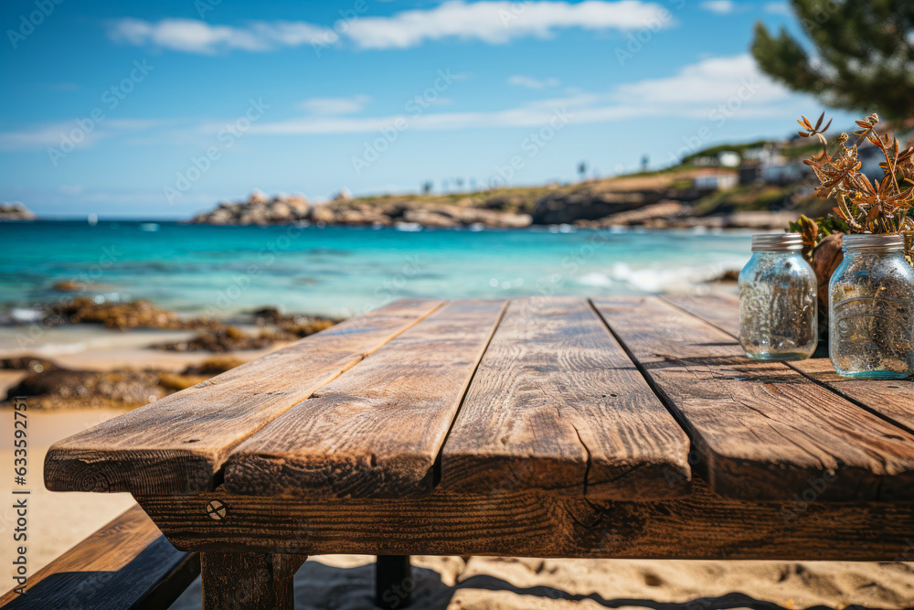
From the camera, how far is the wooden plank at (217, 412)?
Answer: ~28.0 in
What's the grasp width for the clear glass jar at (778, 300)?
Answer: ~3.4 in
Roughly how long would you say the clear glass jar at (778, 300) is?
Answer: ~5.5 in
